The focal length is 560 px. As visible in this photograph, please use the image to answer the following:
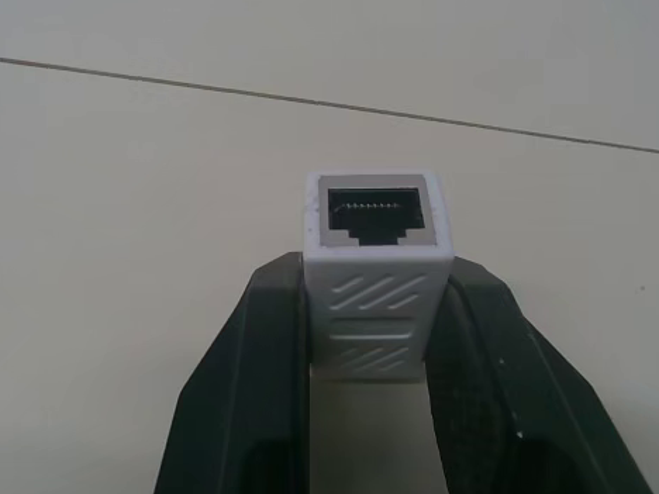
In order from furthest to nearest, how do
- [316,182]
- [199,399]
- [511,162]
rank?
[511,162] > [316,182] > [199,399]

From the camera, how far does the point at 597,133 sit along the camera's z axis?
0.14m

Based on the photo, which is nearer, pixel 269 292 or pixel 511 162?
pixel 269 292

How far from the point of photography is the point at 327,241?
78 mm

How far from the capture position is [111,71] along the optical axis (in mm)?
149

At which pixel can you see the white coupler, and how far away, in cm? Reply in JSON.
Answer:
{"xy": [375, 256], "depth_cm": 7.6}

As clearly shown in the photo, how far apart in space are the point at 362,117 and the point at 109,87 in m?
0.07

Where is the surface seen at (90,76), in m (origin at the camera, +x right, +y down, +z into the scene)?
(-0.066, -0.047, 0.148)

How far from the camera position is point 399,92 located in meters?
0.15

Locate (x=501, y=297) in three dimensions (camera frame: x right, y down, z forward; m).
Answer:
(0.023, 0.007, 0.076)

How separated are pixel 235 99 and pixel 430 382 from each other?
0.303 ft

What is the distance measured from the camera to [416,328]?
0.09 m

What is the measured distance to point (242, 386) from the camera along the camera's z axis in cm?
6.3

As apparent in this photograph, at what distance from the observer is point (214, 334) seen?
0.10 metres

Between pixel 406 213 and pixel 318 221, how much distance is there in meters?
0.01

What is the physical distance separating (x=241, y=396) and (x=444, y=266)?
0.03m

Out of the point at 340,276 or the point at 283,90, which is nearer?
the point at 340,276

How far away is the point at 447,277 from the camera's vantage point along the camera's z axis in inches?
3.11
